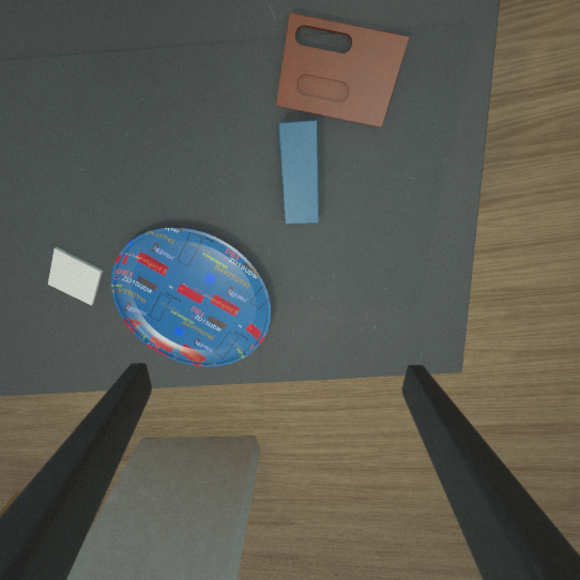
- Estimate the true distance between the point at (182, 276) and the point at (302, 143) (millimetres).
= 255
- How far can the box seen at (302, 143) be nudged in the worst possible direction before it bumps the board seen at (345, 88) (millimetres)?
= 5
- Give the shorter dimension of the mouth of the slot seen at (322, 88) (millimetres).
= 19
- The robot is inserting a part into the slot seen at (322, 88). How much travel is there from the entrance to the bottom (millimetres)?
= 6
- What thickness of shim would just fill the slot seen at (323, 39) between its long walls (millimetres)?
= 16
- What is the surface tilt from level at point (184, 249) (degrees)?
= 0
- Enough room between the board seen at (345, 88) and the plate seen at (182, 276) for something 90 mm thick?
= yes
